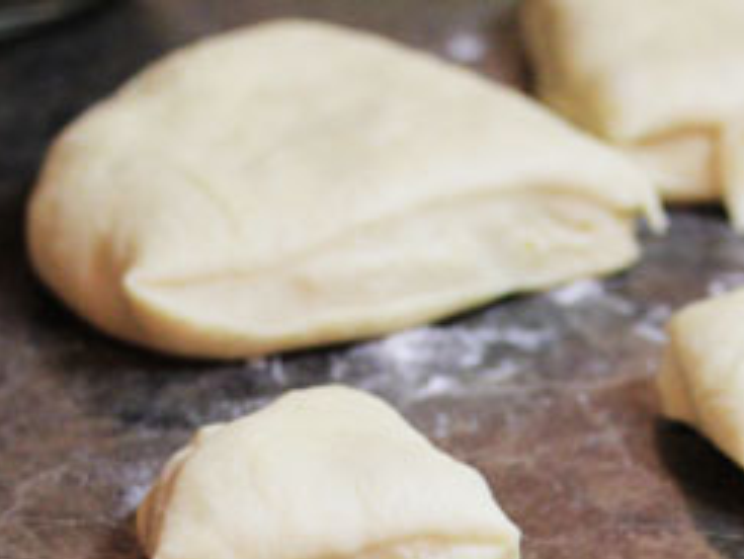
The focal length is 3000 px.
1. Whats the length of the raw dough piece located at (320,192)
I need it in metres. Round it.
0.14m
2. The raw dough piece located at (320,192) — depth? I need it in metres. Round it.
0.67m
